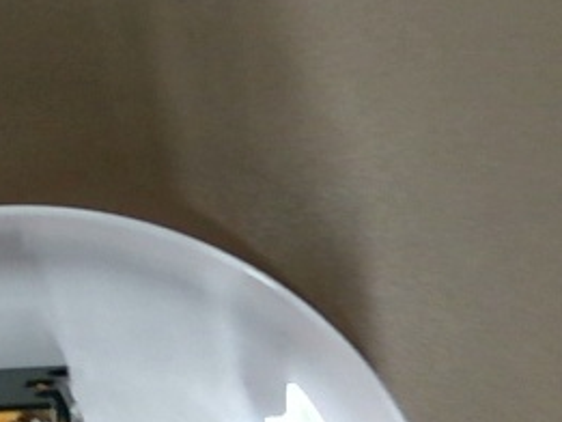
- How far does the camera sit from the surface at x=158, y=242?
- I'd say 17.4 centimeters.
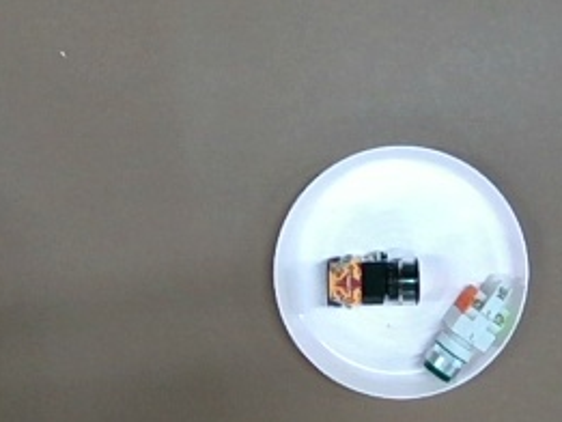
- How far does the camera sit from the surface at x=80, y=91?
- I'd say 62.6 centimeters.
